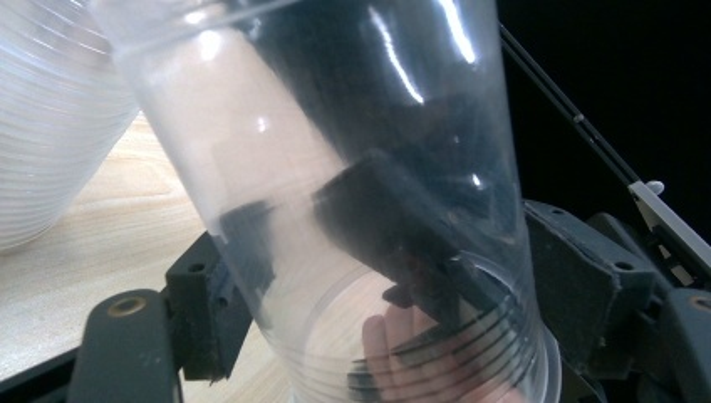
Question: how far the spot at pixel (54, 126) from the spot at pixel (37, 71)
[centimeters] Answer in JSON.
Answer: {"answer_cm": 2.1}

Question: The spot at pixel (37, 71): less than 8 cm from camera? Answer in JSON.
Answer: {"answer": false}

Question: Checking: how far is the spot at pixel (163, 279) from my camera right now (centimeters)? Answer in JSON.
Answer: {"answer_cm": 19.5}

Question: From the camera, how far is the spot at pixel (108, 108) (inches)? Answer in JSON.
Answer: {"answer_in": 5.0}

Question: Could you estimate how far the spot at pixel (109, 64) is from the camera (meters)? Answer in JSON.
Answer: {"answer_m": 0.114}

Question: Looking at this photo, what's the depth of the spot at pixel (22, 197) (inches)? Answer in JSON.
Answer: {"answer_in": 5.2}

